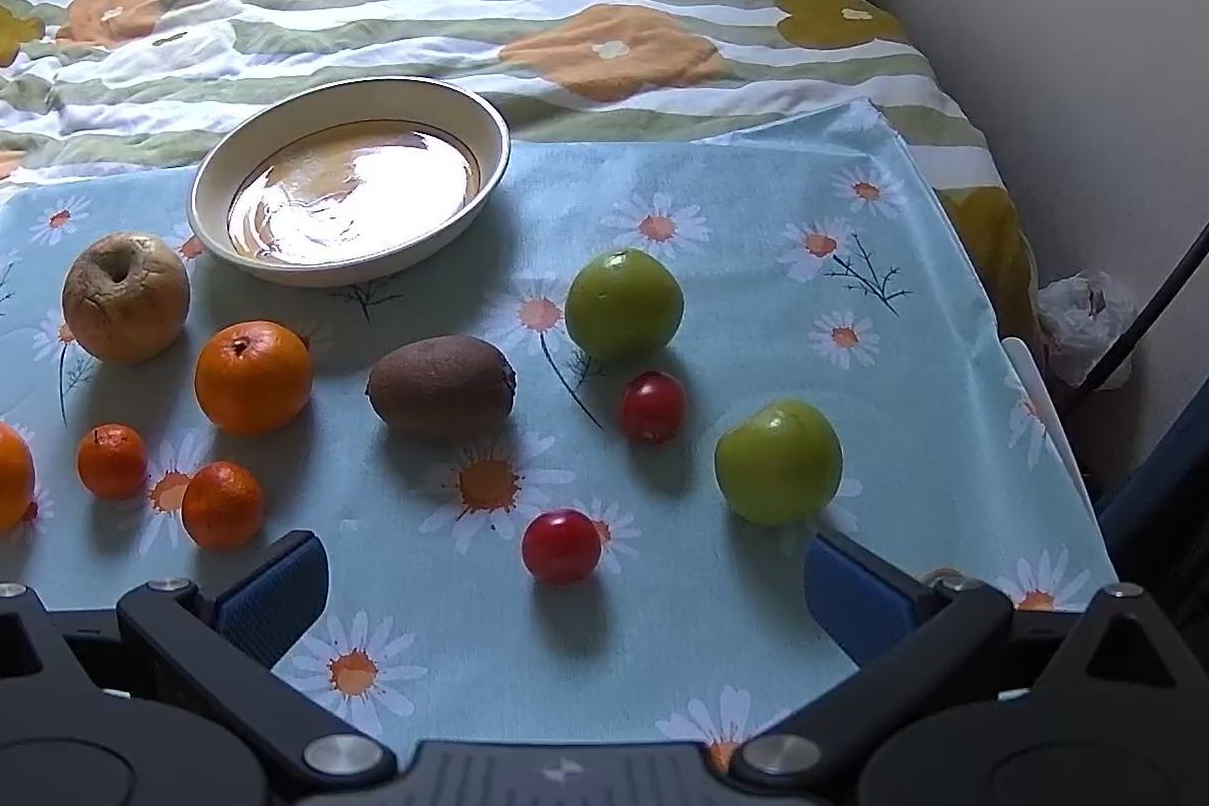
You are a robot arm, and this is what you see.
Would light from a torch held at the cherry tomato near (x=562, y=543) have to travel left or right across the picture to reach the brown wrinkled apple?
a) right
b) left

b)

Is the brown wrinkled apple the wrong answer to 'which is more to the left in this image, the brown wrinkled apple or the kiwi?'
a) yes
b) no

b)

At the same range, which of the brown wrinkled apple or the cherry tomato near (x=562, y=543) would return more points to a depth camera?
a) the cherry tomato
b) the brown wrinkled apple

b)

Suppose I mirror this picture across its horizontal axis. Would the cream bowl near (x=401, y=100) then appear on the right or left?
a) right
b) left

b)

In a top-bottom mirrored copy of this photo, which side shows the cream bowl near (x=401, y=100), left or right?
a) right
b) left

b)

